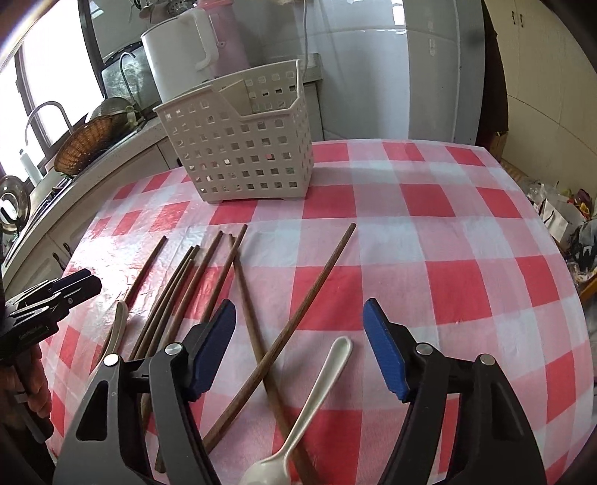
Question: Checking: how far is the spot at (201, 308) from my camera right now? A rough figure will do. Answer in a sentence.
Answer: The estimated depth of the spot at (201, 308) from the camera is 185mm.

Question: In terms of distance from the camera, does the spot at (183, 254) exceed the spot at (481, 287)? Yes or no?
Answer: Yes.

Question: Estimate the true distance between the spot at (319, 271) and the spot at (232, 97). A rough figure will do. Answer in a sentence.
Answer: Between the spot at (319, 271) and the spot at (232, 97), the distance is 198mm.

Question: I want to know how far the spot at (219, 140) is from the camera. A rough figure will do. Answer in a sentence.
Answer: From where the picture was taken, the spot at (219, 140) is about 205mm away.

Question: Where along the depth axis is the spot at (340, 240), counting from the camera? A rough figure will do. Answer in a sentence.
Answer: Seen from the camera, the spot at (340, 240) lies at a depth of 206mm.

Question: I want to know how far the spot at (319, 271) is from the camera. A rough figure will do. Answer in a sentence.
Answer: From the viewpoint of this photo, the spot at (319, 271) is 191mm away.

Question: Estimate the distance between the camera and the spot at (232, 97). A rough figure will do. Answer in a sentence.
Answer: The estimated depth of the spot at (232, 97) from the camera is 199mm.

